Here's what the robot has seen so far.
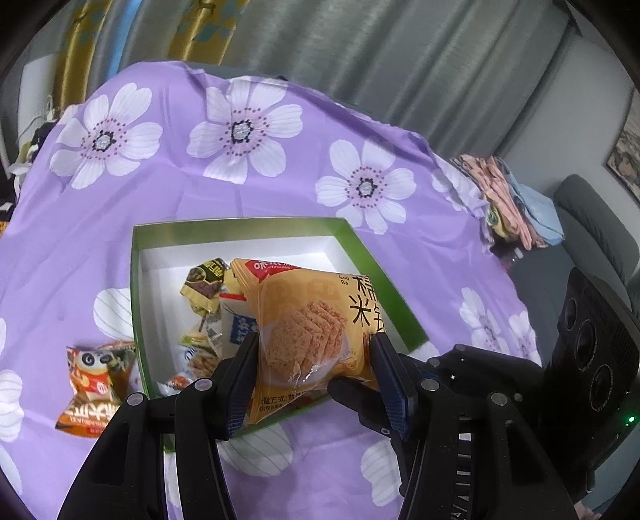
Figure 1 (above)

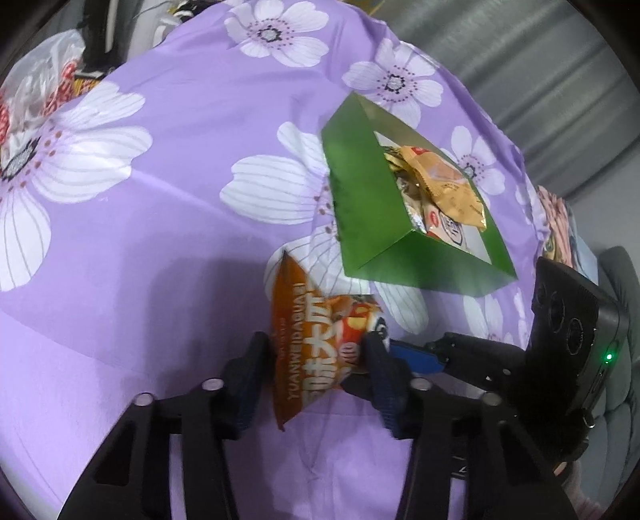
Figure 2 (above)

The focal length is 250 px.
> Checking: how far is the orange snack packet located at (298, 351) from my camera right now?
0.100 metres
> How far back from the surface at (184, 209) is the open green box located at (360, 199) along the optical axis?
0.049 metres
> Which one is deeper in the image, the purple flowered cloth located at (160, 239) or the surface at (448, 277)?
the surface at (448, 277)
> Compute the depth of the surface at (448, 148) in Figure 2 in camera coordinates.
0.492 metres
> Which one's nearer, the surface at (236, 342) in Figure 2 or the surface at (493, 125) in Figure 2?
the surface at (236, 342) in Figure 2
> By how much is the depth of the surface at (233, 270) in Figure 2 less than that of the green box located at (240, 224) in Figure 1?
0.118 metres
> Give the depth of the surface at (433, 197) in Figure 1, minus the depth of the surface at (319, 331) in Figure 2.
0.451 metres
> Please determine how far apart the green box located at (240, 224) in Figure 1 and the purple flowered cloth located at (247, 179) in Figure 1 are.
0.254 metres
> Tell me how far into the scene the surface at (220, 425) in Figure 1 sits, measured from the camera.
0.062 metres
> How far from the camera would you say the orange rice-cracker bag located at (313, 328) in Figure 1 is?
0.103 metres
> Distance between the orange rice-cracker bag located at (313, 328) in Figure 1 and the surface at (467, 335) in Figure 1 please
0.433 metres
